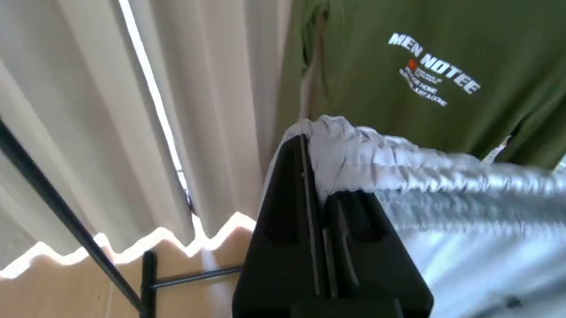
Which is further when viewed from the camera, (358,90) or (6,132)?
(358,90)

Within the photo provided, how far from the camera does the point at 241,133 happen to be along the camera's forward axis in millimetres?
814

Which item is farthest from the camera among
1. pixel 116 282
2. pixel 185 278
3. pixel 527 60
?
pixel 185 278

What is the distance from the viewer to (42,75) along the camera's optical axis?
602 mm

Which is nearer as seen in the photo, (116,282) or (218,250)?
(116,282)

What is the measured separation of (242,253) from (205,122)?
519mm

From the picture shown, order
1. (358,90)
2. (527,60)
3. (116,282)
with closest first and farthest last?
(527,60), (358,90), (116,282)

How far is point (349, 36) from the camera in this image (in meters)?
0.50

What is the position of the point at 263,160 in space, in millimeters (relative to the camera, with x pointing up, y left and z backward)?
(-5, 54, -885)

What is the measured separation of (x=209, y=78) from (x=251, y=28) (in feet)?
0.53

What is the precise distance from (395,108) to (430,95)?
70 mm

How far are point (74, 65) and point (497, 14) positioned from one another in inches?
27.58

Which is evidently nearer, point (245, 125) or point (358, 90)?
point (358, 90)

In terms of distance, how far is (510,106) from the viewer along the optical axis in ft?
1.30

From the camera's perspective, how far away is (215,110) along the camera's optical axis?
775 millimetres

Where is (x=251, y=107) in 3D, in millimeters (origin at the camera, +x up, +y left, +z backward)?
(117, 72, -736)

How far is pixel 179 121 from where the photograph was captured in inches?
28.60

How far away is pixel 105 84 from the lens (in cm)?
66.8

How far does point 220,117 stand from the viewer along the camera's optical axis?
0.79 metres

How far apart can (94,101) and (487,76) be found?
2.385ft

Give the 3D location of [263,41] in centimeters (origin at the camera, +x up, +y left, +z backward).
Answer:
(23.5, 3.9, -64.6)

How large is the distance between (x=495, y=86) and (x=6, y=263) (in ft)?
4.49

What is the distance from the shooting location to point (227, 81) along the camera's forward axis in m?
0.70
